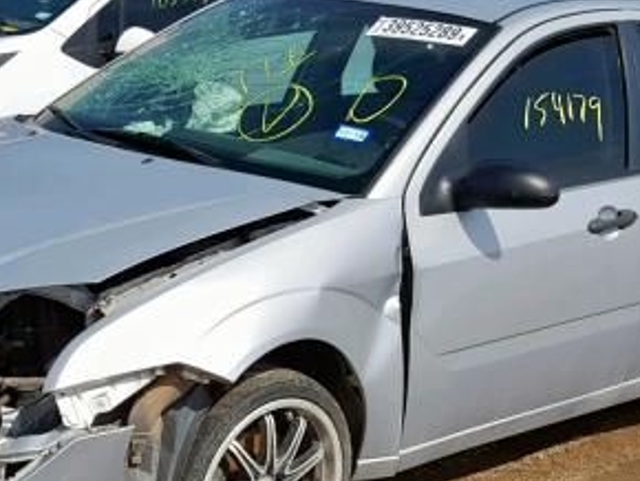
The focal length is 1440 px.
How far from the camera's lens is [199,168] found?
4521 millimetres

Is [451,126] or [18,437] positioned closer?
[18,437]

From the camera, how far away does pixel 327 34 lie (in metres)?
5.12

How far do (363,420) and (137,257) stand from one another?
918 mm

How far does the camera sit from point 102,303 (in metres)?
3.78

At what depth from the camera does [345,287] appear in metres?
4.15

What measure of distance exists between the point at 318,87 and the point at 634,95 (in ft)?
3.91

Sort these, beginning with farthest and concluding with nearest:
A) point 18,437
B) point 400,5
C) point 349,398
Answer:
1. point 400,5
2. point 349,398
3. point 18,437

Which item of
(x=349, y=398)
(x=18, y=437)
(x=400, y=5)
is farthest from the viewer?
(x=400, y=5)

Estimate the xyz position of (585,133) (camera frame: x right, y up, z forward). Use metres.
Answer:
(0.92, 0.37, 5.02)

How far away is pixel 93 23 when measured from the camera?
8.59m

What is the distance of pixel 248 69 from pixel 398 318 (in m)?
1.23

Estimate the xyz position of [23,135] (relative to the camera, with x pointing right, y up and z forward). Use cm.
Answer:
(-102, 36, 499)

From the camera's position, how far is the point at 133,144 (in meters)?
4.82

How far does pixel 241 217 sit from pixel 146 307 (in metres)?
0.53

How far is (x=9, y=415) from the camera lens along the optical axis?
3650 mm

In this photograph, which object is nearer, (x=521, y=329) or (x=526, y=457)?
(x=521, y=329)

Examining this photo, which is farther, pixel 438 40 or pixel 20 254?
pixel 438 40

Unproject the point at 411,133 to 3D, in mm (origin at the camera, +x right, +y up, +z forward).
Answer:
(286, 334, 4513)

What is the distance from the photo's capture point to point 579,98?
5.03 meters

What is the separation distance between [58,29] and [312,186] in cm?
446

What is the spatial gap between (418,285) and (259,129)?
814 mm

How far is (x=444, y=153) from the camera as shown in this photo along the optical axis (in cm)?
453
